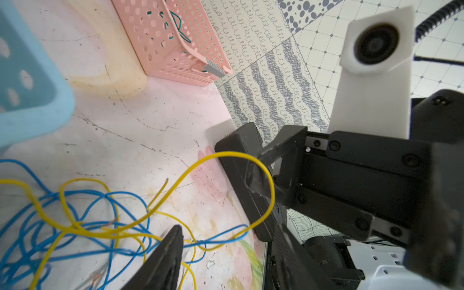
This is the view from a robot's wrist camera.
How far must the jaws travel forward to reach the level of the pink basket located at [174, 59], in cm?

About 20.4 centimeters

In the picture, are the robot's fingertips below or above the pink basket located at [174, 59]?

Below

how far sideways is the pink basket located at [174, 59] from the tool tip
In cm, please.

Left by 8.0 centimeters

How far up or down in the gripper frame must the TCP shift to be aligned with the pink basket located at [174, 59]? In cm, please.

Up by 8.0 centimeters

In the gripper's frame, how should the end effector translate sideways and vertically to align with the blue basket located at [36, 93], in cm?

Left by 9.1 centimeters, then up by 7.2 centimeters

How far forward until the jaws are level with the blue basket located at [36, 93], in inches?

About 0.6 inches

